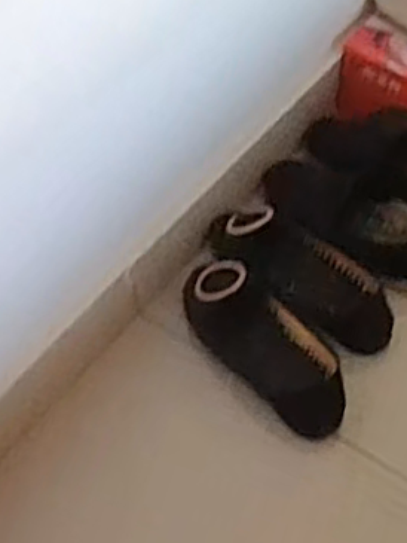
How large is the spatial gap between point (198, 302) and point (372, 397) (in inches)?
8.52

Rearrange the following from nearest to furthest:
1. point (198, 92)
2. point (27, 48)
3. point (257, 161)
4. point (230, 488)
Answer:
point (27, 48)
point (230, 488)
point (198, 92)
point (257, 161)

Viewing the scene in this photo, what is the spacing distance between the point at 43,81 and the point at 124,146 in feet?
0.385

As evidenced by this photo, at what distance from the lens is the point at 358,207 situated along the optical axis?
1051 mm

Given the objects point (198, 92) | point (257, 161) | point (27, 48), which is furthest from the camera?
point (257, 161)

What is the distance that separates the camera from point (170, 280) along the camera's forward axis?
104.2 cm

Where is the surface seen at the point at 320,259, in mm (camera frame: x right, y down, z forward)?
(133, -13, 1024)

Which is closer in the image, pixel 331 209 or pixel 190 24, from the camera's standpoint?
pixel 190 24

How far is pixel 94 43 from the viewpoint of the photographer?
846mm

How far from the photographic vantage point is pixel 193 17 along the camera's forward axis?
92.2 centimetres

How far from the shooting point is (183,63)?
0.936 metres

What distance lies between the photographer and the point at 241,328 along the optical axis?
38.54 inches

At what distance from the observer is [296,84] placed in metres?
1.106

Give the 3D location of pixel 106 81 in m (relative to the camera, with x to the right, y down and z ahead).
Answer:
(-0.088, -0.174, 0.868)

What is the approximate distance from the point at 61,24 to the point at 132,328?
334 millimetres

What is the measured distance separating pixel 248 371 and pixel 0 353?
0.254m

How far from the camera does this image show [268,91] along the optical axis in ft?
3.511

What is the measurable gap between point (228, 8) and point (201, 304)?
1.009 feet

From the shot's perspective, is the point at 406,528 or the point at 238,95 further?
the point at 238,95

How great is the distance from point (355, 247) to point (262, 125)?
0.613ft

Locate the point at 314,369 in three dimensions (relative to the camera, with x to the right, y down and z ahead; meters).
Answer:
(0.116, 0.103, 0.937)

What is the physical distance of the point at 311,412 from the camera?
36.44 inches

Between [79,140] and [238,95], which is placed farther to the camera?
[238,95]
